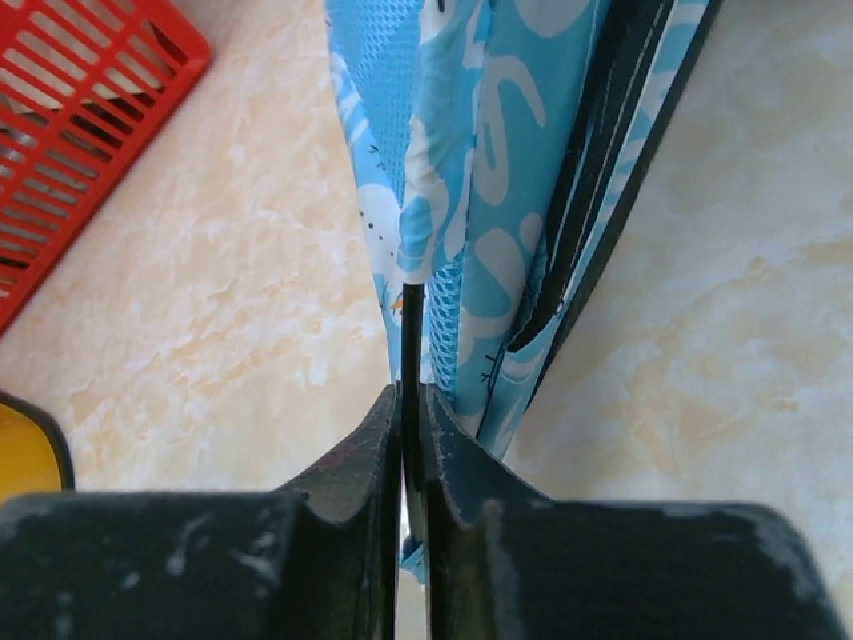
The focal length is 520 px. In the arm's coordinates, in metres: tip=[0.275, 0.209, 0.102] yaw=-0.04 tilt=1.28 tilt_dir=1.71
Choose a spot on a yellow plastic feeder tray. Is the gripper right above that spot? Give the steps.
Yellow plastic feeder tray: at (33, 447)
Going straight down, the gripper lands at: (519, 437)
Offset right in the picture: about -0.353 m
Offset up in the picture: about 0.014 m
Picture right, in the arm's axes = (cos(yaw), sin(yaw)) = (cos(-0.04), sin(-0.04)) = (0.999, -0.040)
Picture up, in the arm's axes = (-sin(yaw), cos(yaw)) = (0.040, 0.999)
Move = offset right * picture right + offset up * picture up = -0.353 * (0.999, -0.040) + 0.014 * (0.040, 0.999) = (-0.352, 0.028) m
New position = tip + move = (0.275, 0.209) + (-0.352, 0.028) = (-0.077, 0.237) m
Distance to move = sqrt((-0.352)^2 + 0.028^2) = 0.353 m
Lined up (within 0.02 m)? 0.353 >= 0.02, so no
